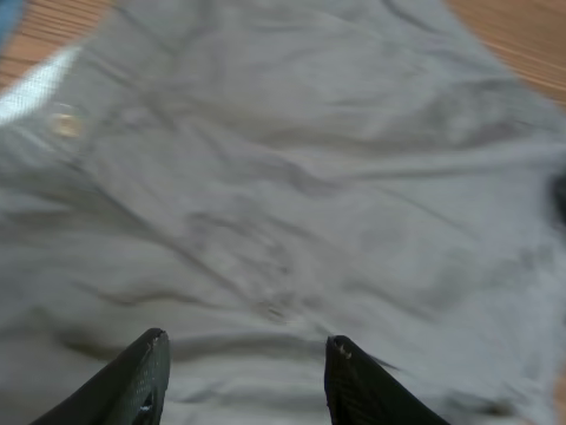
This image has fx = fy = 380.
Where does the grey fabric at (317,182) sit, left or right, with respect to the gripper?
Right
